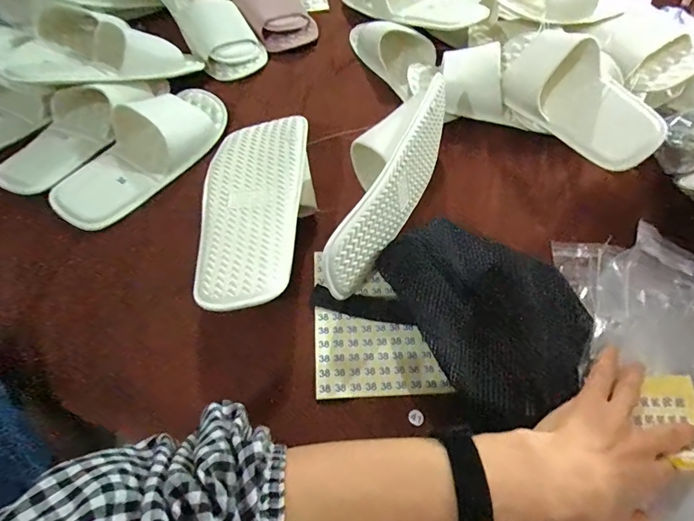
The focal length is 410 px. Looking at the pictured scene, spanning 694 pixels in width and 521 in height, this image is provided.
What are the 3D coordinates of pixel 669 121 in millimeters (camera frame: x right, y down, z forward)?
(358, -154, 455)

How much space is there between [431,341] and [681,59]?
1.537 ft

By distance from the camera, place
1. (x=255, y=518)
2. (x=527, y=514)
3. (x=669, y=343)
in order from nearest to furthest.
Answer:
(x=255, y=518) → (x=527, y=514) → (x=669, y=343)

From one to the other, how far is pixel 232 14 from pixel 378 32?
226 mm

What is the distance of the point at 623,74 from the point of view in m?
0.506

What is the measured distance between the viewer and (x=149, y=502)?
207mm

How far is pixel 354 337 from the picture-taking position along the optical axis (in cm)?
40.2

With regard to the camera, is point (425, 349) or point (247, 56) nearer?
point (425, 349)

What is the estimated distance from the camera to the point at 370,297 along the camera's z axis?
42.6 centimetres

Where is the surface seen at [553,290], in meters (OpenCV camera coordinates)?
(0.189, 0.028, 0.376)

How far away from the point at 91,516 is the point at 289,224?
0.278 m

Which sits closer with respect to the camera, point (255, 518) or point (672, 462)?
point (255, 518)

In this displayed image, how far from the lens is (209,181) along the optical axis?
0.448 m

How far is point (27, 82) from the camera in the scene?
46.4cm

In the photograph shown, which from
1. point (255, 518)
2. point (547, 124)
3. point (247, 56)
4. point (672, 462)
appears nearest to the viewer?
point (255, 518)

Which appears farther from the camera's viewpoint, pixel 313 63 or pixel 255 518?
pixel 313 63

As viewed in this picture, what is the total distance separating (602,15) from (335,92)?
38.0cm

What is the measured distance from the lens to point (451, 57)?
560mm

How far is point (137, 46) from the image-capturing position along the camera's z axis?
0.504 metres

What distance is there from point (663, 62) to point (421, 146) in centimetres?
34.1

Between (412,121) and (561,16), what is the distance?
13.06 inches

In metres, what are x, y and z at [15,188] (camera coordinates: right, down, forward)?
(-0.358, -0.077, 0.455)

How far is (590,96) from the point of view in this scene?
1.601 feet
